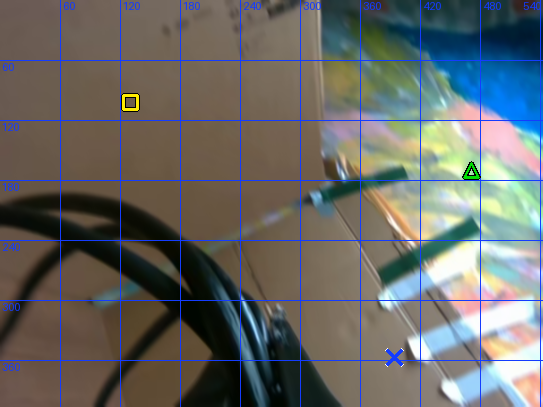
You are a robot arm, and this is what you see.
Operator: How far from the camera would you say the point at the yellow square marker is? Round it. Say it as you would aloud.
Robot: Twenty-three inches.
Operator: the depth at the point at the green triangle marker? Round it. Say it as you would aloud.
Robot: Forty-four inches.
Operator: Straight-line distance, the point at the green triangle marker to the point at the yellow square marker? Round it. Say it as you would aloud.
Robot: Thirty-nine inches.
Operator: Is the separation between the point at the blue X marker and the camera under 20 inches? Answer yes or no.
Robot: No.
